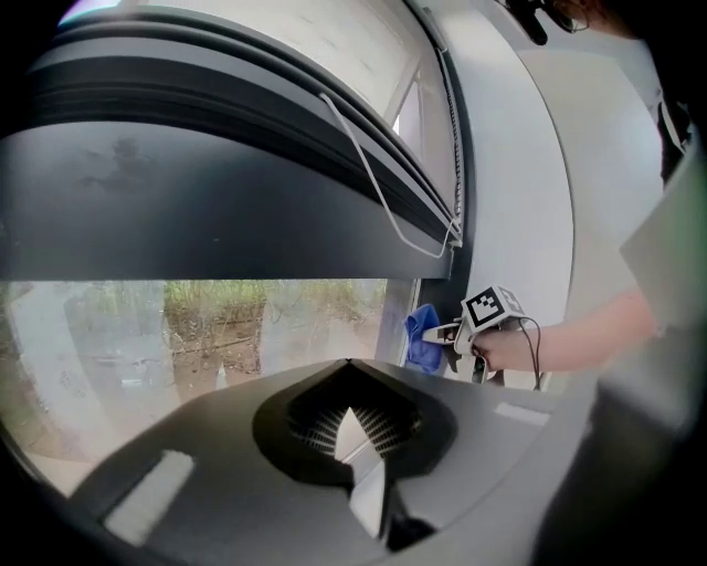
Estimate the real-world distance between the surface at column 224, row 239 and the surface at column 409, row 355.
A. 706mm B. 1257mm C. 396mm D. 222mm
C
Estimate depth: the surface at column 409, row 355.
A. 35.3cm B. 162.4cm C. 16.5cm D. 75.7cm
A
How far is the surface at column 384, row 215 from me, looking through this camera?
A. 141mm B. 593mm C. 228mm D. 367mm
A
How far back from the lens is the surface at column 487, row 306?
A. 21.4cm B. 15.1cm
A
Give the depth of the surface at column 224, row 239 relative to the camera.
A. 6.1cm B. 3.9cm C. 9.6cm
A
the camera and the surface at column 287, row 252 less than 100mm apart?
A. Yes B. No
A
